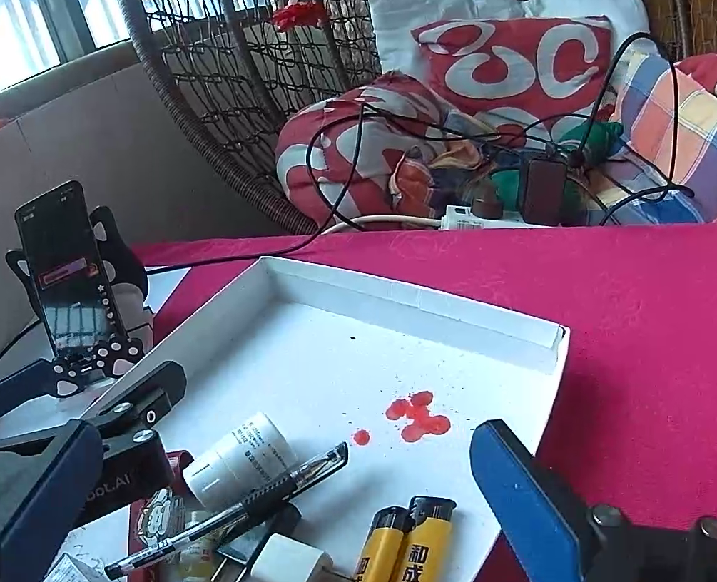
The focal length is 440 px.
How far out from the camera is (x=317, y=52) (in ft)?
2.345

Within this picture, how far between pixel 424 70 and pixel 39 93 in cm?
62.8

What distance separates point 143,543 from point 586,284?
35.3 centimetres

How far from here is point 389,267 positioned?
1.278 ft

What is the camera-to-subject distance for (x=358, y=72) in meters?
0.769

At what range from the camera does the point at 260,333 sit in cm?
34.8

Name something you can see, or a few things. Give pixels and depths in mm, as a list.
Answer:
- cat-paw stand (126, 265): 363 mm
- black pen (230, 513): 199 mm
- white charger (297, 567): 171 mm
- white bottle (236, 456): 216 mm
- white tray (518, 327): 258 mm

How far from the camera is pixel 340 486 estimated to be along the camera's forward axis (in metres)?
0.231

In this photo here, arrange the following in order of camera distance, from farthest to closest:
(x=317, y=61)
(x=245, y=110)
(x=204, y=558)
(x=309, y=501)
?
1. (x=317, y=61)
2. (x=245, y=110)
3. (x=309, y=501)
4. (x=204, y=558)

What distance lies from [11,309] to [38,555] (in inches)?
19.67

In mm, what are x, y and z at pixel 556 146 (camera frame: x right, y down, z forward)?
(270, -188, 522)

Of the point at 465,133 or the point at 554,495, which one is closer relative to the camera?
the point at 554,495

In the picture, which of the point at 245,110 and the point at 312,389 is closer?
the point at 312,389

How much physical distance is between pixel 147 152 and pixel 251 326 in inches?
17.61

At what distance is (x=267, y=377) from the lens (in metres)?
0.308

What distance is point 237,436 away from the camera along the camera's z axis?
8.81 inches

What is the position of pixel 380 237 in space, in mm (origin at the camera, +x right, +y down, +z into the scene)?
(22, -53, 432)

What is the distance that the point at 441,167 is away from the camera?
0.520 m
